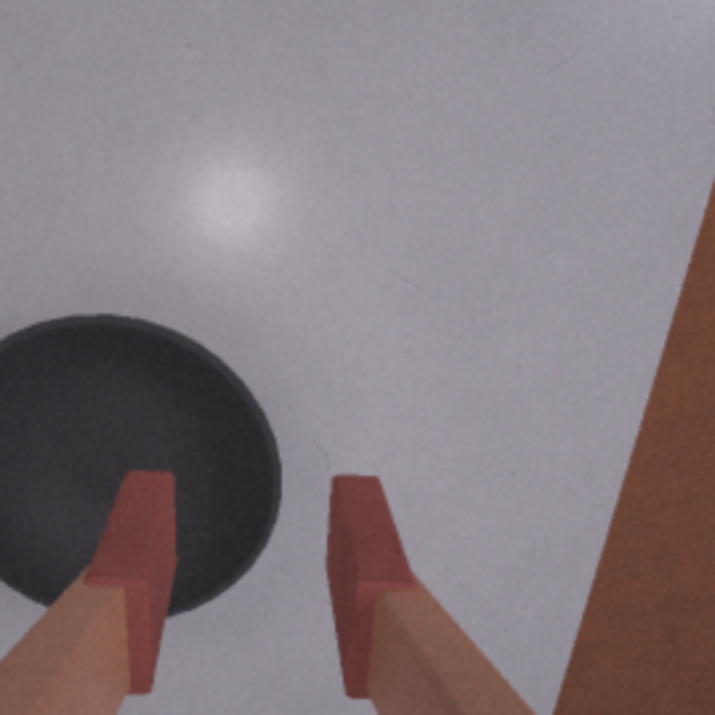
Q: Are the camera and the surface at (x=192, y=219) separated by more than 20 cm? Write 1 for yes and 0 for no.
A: 1
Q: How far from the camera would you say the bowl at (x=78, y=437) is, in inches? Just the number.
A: 10.2
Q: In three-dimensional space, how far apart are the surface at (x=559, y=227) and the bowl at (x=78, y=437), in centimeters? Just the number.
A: 19.9
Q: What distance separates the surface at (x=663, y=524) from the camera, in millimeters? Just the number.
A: 1118
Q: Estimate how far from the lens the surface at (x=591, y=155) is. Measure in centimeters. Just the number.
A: 25.7
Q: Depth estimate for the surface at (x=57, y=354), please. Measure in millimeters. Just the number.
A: 240
